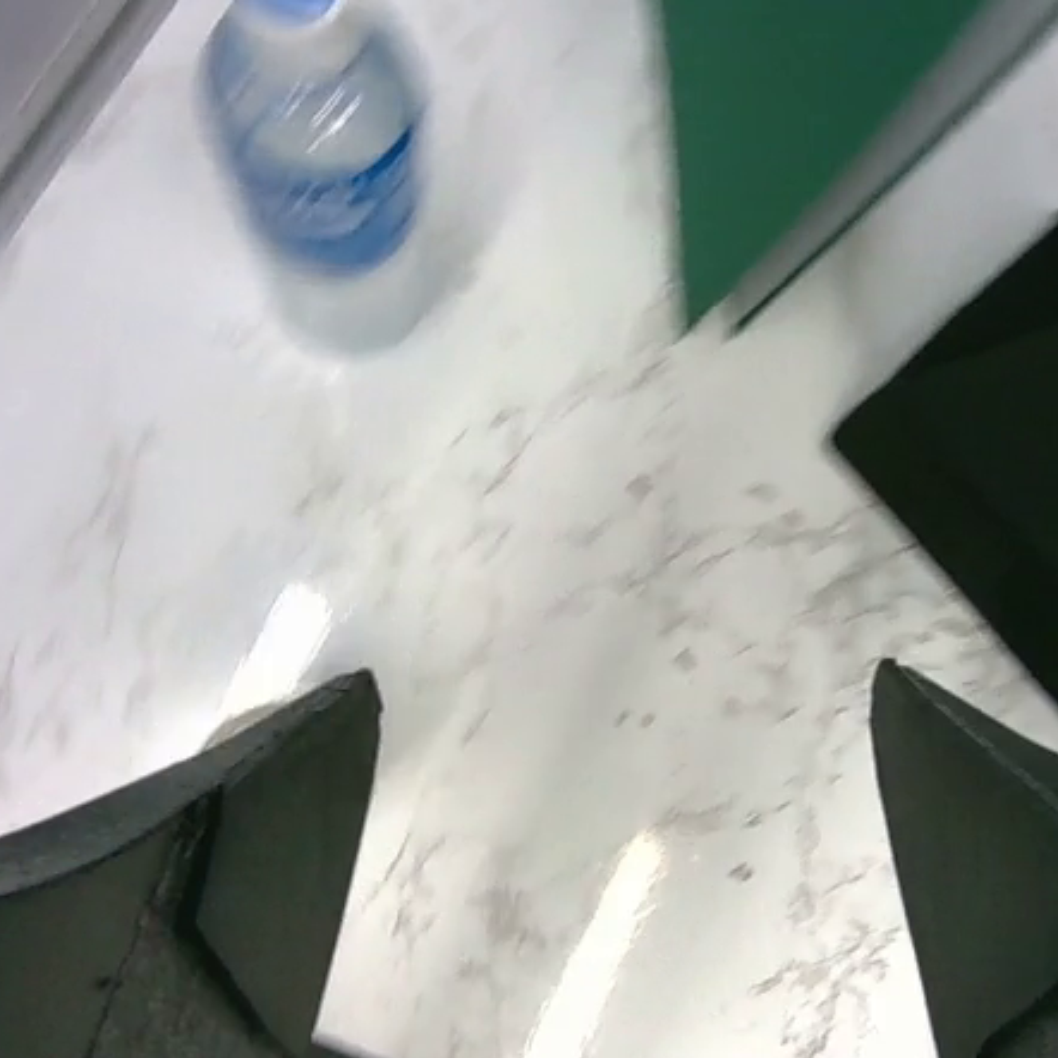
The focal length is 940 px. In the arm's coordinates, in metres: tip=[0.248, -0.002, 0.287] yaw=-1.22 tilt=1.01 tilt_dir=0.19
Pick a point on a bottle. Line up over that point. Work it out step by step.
Bottle: pixel (312, 96)
Spot straight below the gripper: (476, 690)
Gap right in the picture ≈ -0.061 m
Gap up in the picture ≈ 0.162 m
Picture right, in the arm's axes = (cos(yaw), sin(yaw)) = (cos(-1.22), sin(-1.22)) = (0.344, -0.939)
Picture up, in the arm's axes = (-sin(yaw), cos(yaw)) = (0.939, 0.344)
Move = gap right * picture right + gap up * picture up = -0.061 * (0.344, -0.939) + 0.162 * (0.939, 0.344) = (0.131, 0.113) m
Target = tip + move = (0.248, -0.002) + (0.131, 0.113) = (0.379, 0.111) m
Distance to move = sqrt(0.131^2 + 0.113^2) = 0.173 m
Lined up already (within 0.02 m)? 0.173 >= 0.02, so no
